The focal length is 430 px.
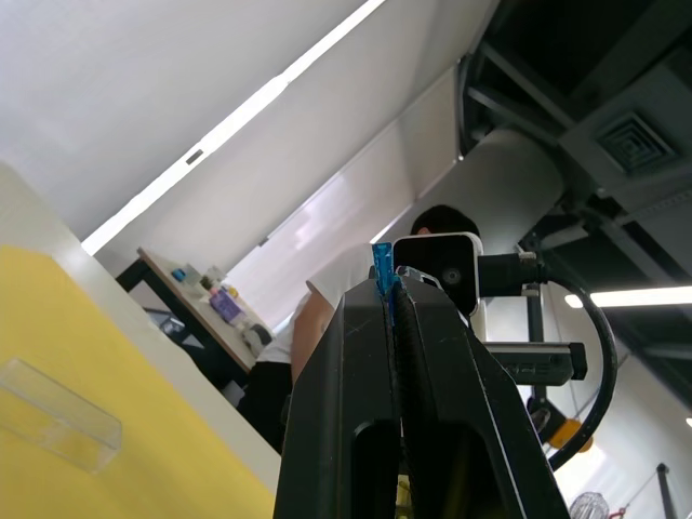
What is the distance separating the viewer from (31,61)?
0.752 metres

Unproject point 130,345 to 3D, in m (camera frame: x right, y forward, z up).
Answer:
(-0.268, 0.528, -0.109)

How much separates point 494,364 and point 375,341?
0.062ft

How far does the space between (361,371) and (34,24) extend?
3.063ft

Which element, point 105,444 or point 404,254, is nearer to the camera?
point 404,254

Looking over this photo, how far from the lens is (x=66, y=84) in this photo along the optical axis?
83.7 cm

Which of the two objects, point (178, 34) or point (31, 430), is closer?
point (31, 430)

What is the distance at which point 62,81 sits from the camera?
0.826 meters

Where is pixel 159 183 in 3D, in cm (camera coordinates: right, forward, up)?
(-56.9, 130.3, 23.0)

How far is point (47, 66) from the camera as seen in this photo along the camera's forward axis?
78.0 cm

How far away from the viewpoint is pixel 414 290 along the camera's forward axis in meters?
0.085

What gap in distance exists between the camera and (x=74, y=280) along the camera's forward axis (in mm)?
543

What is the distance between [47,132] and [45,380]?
771mm

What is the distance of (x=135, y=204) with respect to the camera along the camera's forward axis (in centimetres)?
129.0

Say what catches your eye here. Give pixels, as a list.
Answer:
- clear cover [60,403]

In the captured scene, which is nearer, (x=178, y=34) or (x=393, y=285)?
(x=393, y=285)

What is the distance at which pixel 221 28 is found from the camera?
103.9 centimetres

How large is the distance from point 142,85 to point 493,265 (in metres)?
1.028
